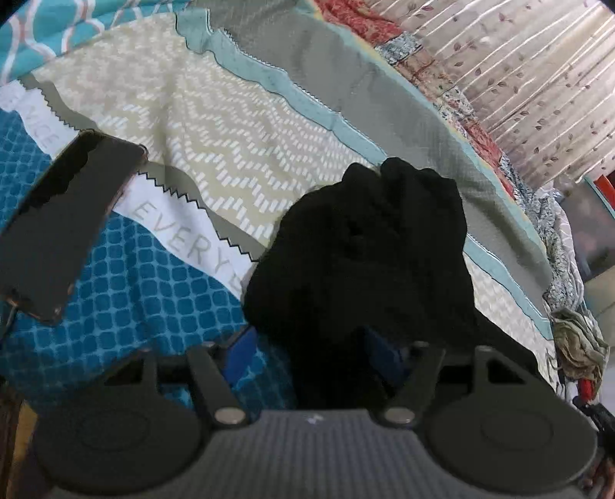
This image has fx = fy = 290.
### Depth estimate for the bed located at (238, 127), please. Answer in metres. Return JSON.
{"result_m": 0.279}

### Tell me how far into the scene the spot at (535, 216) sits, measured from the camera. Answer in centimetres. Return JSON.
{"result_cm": 99.5}

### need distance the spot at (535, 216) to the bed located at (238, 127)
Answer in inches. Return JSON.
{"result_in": 50.9}

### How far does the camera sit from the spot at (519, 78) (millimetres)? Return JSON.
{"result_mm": 848}

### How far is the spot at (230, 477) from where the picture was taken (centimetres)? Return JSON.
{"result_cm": 4.0}

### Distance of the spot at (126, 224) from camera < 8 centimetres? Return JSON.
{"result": false}

